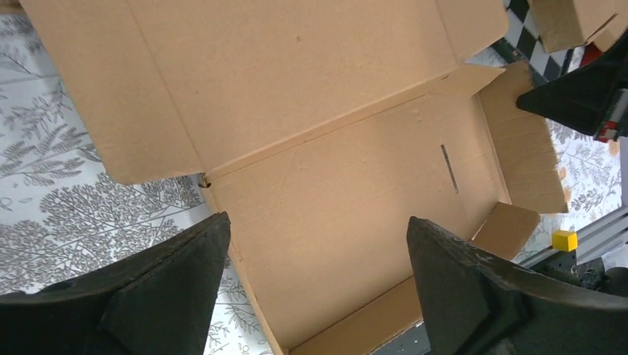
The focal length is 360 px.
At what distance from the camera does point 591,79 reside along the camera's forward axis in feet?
1.00

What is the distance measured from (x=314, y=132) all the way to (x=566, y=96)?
243 mm

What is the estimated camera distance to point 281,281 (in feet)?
1.10

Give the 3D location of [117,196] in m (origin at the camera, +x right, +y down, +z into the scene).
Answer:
(-0.152, 0.015, 0.277)

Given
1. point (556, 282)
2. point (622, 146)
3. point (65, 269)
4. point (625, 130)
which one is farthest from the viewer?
point (622, 146)

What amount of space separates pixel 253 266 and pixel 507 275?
269 mm

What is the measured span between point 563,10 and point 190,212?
19.84 inches

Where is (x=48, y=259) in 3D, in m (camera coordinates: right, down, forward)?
(-0.192, 0.059, 0.259)

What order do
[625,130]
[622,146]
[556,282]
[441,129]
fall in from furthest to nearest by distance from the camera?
1. [622,146]
2. [441,129]
3. [625,130]
4. [556,282]

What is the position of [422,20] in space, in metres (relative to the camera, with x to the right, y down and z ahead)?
(0.096, -0.139, 0.313)

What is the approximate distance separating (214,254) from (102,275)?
4.8 cm

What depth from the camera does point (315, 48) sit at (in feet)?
0.90

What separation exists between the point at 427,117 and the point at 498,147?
0.10 metres

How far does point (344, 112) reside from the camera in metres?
0.28

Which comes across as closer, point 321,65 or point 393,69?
point 321,65

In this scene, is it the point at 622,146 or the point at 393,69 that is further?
the point at 622,146

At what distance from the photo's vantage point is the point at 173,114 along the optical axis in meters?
0.23

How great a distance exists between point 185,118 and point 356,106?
0.432ft

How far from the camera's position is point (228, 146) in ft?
0.81

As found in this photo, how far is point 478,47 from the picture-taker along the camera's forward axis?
0.33 meters

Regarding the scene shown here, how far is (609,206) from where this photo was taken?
644mm

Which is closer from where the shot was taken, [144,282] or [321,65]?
[144,282]

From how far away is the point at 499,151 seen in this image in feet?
1.36
